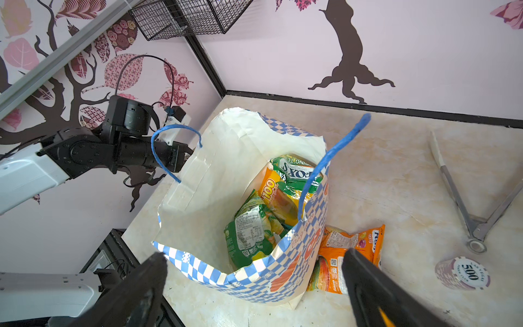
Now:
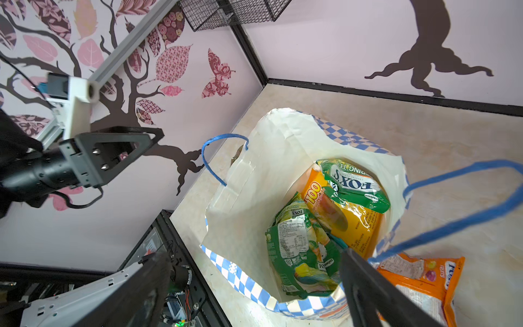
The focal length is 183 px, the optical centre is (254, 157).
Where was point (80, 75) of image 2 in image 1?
[7, 76]
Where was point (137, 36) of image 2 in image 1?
[82, 40]
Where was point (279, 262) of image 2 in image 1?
[237, 256]
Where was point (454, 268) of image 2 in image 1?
[378, 234]
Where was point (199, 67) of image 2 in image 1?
[155, 77]
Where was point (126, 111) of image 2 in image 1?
[67, 119]
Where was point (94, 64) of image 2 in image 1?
[27, 66]
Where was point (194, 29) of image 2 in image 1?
[148, 38]
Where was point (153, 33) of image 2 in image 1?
[102, 38]
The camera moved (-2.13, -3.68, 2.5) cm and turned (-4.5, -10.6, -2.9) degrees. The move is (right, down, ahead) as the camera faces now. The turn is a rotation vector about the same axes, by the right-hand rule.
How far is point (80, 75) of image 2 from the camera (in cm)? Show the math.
Same point in image 1: (7, 76)
Lens distortion: small, but non-square pixels can throw off triangulation
Estimated depth ≈ 49.7 cm
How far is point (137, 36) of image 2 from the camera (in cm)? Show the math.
Same point in image 1: (82, 40)
Lens distortion: small, but non-square pixels can throw off triangulation
Estimated depth ≈ 53.2 cm
